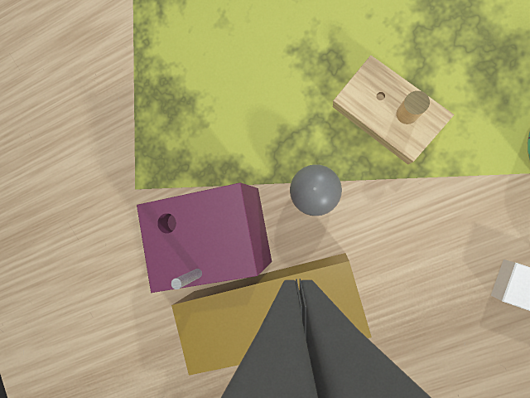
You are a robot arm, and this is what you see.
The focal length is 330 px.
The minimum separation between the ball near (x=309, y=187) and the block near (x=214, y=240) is 3.0 centimeters.
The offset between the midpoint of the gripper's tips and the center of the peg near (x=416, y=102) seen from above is 13.6 centimeters.
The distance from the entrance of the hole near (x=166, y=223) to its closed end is 1.7 centimeters.
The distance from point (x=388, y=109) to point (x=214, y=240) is 17.5 centimeters.
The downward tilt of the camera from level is 79 degrees.
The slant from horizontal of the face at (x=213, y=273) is 0 degrees.
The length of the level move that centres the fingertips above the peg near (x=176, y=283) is 8.3 centimeters.
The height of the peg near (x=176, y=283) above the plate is 3.6 centimeters.
